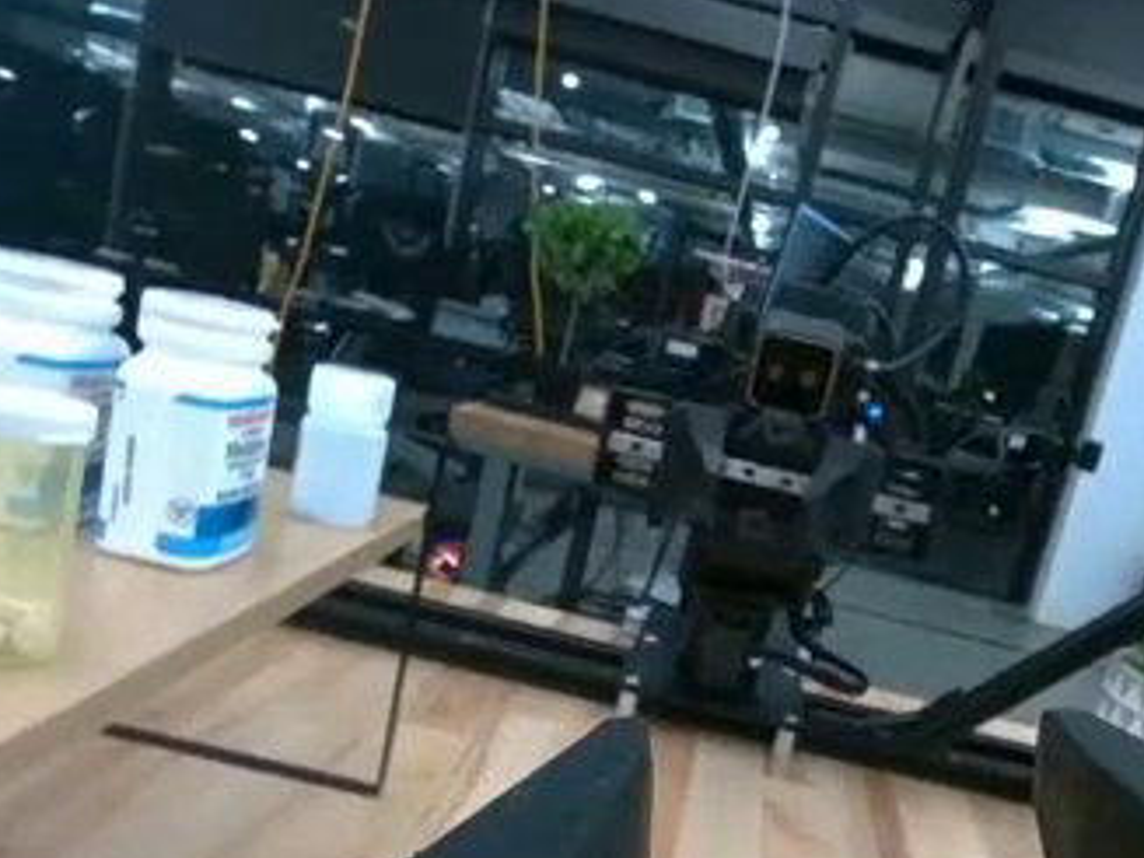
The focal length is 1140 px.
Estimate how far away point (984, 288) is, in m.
4.084
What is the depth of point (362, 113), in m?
3.686
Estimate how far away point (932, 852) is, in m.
0.659
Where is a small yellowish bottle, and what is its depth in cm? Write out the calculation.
Pixel: (33, 429)
Opposite edges: (14, 667), (30, 391)
Size in the image = √((30 - 14)² + (667 - 391)²) = 276 px
Physical size ≈ 6.4 cm
Distance from the camera = focal length × physical size / size in the image = 1140 × 6.4 / 276 = 26.4 cm
